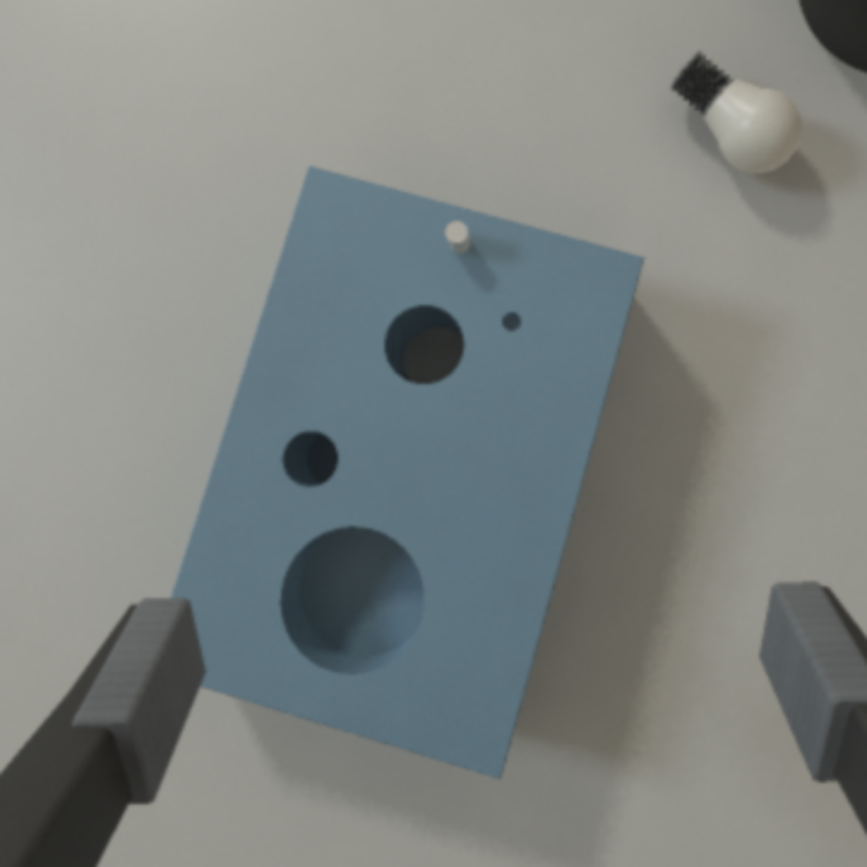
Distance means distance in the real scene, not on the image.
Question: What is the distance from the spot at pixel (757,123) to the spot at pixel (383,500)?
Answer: 14.7 cm

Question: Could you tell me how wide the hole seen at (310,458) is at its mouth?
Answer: 1.5 cm

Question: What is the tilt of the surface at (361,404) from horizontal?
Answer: 0°

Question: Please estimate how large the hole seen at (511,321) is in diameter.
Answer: 0.5 cm

